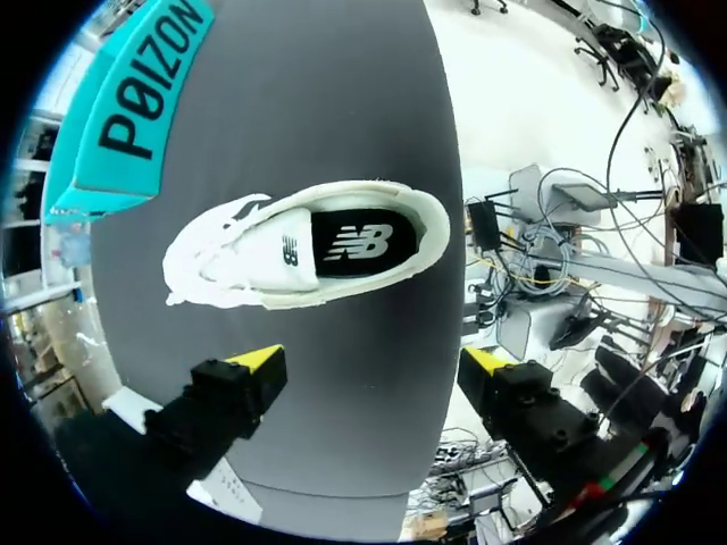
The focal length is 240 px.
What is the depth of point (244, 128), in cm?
22.7
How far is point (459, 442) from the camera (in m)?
1.182
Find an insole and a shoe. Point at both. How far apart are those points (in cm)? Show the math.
Insole: pixel (357, 243), depth: about 20.0 cm
Shoe: pixel (326, 243), depth: about 19.9 cm
Gap across the image: about 2.6 cm
Depth gap = 20.0 - 19.9 = 0.1 cm
Straight-line distance = sqrt(gap across the image^2 + depth gap^2) = sqrt(2.6^2 + 0.1^2) = 2.6 cm
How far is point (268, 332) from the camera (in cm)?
25.9
